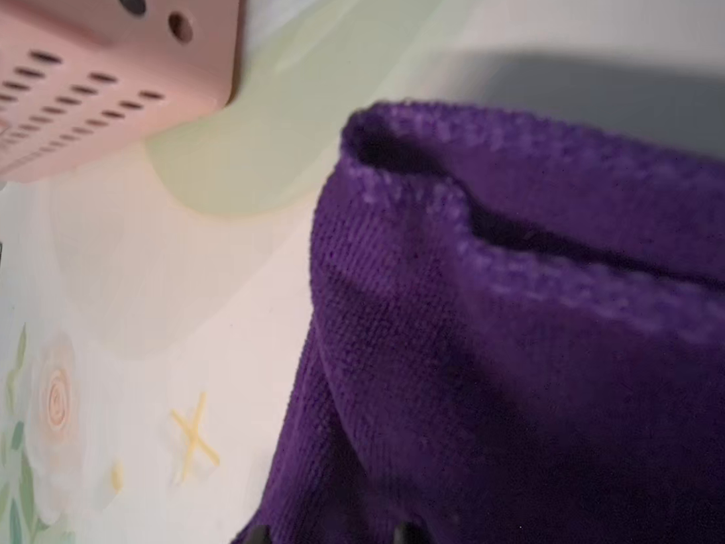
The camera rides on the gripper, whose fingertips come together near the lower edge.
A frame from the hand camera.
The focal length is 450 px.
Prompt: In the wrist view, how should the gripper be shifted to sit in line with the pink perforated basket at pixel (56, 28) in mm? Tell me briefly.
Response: 66 mm left and 91 mm up, roughly.

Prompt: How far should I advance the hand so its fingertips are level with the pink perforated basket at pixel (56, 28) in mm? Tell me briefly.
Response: About 61 mm.

